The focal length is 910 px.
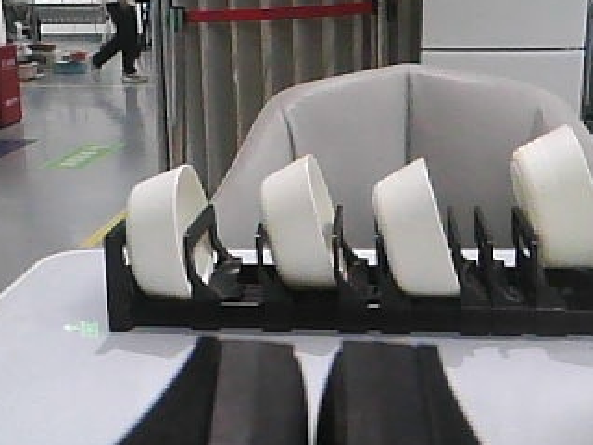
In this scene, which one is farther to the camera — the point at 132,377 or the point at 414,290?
the point at 414,290

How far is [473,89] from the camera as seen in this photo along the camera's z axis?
1.07 m

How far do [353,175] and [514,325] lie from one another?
39.6 cm

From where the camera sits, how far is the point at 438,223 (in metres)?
0.69

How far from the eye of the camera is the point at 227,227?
38.58 inches

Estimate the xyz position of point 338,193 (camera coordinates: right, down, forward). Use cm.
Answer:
(4.9, -3.4, 105.7)

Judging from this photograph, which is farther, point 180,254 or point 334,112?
point 334,112

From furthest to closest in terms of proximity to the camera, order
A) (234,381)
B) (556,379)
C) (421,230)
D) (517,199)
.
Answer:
(517,199)
(421,230)
(556,379)
(234,381)

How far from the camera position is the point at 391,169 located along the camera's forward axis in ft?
3.54

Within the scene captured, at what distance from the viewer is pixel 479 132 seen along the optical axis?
105.6 cm

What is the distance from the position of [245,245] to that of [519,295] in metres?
0.34

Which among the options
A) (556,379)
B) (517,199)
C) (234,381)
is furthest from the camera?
(517,199)

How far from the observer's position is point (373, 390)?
4.37 inches

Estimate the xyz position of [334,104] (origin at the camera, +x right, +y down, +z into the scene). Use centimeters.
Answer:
(4.5, -14.0, 107.7)

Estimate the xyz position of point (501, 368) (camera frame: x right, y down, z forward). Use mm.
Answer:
(148, 105, 657)

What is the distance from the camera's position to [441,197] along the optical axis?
106.8cm

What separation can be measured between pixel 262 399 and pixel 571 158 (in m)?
0.62

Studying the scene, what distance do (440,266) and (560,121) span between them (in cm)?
41.2

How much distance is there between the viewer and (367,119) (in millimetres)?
1081

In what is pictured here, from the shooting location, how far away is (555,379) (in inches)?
25.13

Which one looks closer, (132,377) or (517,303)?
(132,377)

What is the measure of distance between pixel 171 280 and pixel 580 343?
322 mm
